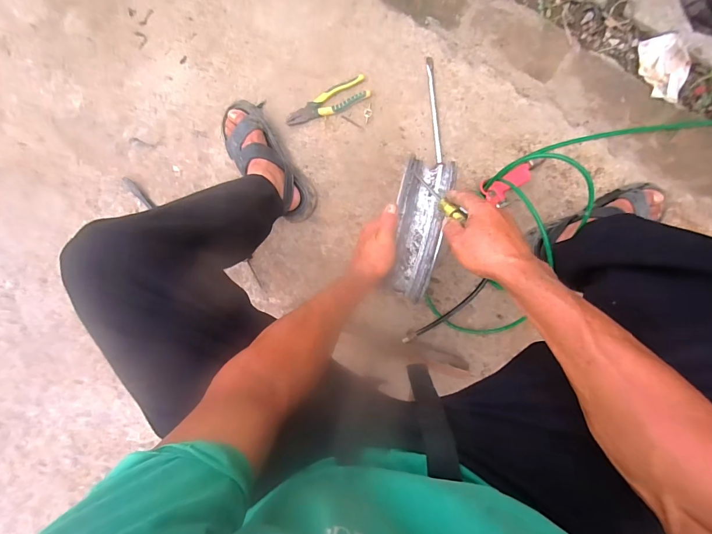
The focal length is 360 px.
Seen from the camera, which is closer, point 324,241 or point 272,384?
point 272,384

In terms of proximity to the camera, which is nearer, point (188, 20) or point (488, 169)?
point (488, 169)

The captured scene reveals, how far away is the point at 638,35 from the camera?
0.763m

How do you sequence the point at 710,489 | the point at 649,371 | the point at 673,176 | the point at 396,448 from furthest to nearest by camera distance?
the point at 673,176 > the point at 396,448 > the point at 649,371 > the point at 710,489

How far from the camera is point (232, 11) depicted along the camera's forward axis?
0.834 m

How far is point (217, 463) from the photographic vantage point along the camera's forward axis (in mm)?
243

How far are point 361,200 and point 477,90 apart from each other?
1.138 ft

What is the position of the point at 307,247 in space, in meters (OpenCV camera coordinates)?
(-0.114, -0.046, 0.843)

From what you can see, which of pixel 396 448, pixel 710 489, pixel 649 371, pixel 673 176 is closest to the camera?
pixel 710 489

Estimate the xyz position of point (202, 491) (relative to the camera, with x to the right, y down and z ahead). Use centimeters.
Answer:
(-9.7, 14.1, 22.4)

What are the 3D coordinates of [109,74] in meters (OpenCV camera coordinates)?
(-0.606, -0.472, 0.873)

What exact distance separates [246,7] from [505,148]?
2.230 ft

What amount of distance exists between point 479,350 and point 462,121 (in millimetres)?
515

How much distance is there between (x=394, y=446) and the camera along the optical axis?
0.360 m

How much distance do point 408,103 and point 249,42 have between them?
1.328ft

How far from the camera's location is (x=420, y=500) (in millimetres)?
260

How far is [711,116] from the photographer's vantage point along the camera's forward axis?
76.3cm

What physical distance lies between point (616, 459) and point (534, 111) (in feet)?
2.305

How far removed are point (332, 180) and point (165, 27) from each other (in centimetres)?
54.5

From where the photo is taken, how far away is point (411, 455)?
35.1 cm

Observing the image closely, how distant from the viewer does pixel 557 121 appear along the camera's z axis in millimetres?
759

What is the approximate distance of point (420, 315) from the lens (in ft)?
2.676

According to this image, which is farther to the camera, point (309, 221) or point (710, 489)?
point (309, 221)
